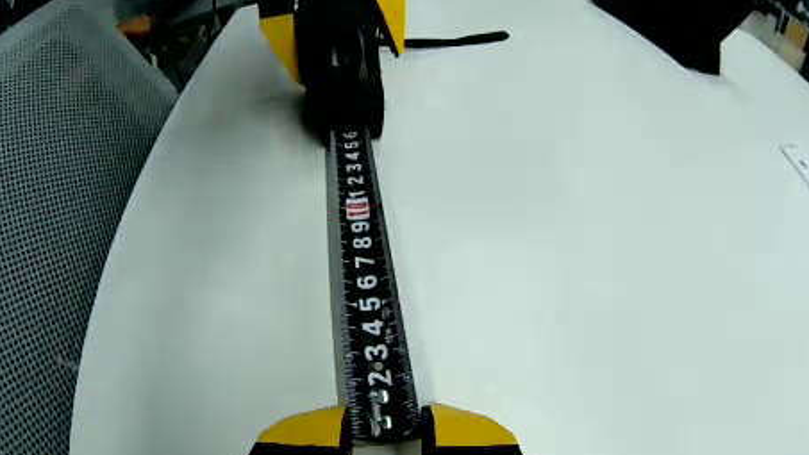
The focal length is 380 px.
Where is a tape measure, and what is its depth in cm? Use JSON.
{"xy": [381, 400], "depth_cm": 11.5}
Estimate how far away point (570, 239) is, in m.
0.173
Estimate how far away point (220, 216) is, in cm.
19.7
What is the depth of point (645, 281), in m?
0.154
